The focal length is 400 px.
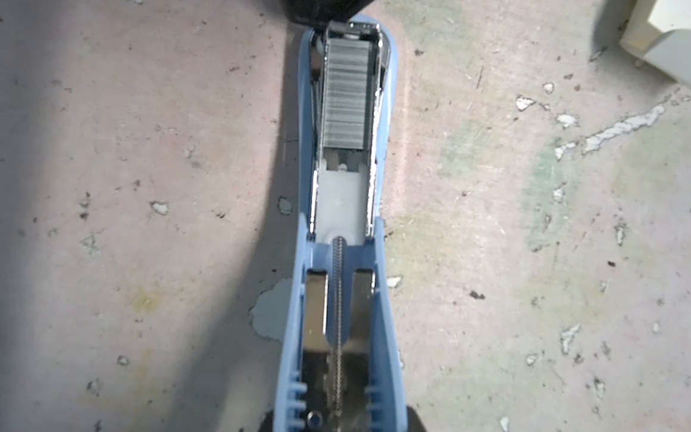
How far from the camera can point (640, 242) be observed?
0.14 metres

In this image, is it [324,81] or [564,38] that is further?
[564,38]

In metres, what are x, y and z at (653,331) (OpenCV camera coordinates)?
(0.109, 0.038, 0.147)

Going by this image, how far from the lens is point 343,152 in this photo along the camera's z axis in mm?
107

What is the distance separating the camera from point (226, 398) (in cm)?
12.5

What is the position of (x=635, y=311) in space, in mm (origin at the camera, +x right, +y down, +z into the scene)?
(101, 31, 145)

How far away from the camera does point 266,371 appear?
126 millimetres

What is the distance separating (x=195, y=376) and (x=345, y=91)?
0.294 ft

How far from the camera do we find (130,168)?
0.371ft

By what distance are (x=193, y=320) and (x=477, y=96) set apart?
0.355ft

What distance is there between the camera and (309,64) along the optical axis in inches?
4.35

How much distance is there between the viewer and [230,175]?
11.8 cm

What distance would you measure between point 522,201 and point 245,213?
8.9cm

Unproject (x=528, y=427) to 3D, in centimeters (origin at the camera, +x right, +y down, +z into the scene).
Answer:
(6.2, 6.7, 14.3)

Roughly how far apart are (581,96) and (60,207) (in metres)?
0.16

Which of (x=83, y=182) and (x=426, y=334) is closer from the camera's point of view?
(x=83, y=182)

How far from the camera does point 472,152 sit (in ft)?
0.42

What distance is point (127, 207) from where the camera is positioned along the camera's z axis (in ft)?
0.38

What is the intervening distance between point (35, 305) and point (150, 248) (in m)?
0.04

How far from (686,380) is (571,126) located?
0.320ft

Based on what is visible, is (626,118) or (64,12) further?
(626,118)
